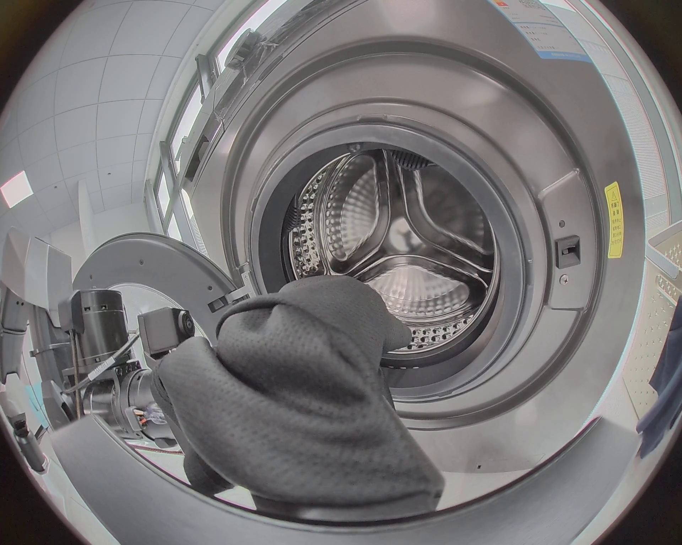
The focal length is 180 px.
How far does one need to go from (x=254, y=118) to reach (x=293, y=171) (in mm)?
91

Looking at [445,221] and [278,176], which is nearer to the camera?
[278,176]

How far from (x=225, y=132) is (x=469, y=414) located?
49.1cm

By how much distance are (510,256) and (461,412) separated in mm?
205

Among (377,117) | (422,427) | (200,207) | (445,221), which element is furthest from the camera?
(445,221)

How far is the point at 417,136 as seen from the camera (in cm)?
10.7

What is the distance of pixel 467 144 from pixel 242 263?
1.062 ft

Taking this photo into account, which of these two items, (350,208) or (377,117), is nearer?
(377,117)

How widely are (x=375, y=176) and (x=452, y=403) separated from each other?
46.6 centimetres

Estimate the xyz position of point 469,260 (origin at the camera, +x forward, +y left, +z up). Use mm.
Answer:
(372, -294, 25)

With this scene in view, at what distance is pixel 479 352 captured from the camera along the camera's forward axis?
0.458 ft

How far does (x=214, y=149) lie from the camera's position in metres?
0.211

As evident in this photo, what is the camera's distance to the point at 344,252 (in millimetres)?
523

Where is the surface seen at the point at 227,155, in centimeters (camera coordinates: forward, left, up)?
(20.5, 15.9, 16.2)

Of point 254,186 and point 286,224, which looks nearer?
point 254,186

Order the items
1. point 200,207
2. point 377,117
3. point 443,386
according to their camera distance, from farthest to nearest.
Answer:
1. point 200,207
2. point 443,386
3. point 377,117

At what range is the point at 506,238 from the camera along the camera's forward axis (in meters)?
0.102

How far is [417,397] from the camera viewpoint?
0.631 feet

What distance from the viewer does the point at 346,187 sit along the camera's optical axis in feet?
1.525

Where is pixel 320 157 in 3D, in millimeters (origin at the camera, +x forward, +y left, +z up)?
(160, 21, 110)

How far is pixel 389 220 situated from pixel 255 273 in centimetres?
30.7

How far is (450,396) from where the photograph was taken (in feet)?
0.556

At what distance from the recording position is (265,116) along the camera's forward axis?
0.159m
